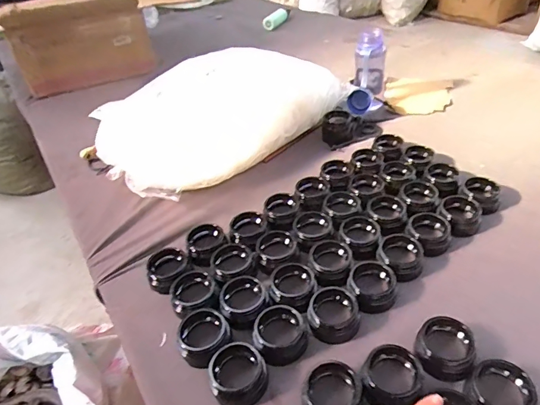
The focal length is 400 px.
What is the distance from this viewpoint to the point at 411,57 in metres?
1.202

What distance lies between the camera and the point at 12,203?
2.348m

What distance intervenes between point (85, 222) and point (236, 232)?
32.4cm

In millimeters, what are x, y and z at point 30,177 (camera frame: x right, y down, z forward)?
(-1448, -150, 2468)

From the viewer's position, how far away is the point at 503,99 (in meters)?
0.954

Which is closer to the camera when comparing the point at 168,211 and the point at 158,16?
the point at 168,211

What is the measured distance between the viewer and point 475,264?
0.568 m

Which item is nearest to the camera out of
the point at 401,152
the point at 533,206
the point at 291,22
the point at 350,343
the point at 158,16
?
the point at 350,343

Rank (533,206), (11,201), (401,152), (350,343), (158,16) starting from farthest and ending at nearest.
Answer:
(11,201), (158,16), (401,152), (533,206), (350,343)

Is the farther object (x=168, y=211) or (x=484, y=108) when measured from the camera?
(x=484, y=108)

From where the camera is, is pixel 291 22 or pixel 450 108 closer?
pixel 450 108

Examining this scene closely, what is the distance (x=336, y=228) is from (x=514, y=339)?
271mm

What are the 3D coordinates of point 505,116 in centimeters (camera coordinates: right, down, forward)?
(54.7, -20.0, 89.2)

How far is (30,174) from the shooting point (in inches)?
95.51

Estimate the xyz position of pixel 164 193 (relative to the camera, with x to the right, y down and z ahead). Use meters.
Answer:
(-0.178, -0.015, 0.679)

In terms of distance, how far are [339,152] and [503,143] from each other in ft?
1.123

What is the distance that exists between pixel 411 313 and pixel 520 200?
32.4 cm

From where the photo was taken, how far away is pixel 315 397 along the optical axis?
0.433 m

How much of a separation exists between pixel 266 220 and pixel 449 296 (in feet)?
0.976

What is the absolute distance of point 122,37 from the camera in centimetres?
132.1

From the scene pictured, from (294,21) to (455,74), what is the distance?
919 millimetres

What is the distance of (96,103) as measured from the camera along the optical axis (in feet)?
4.317

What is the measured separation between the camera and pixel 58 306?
138.1 centimetres
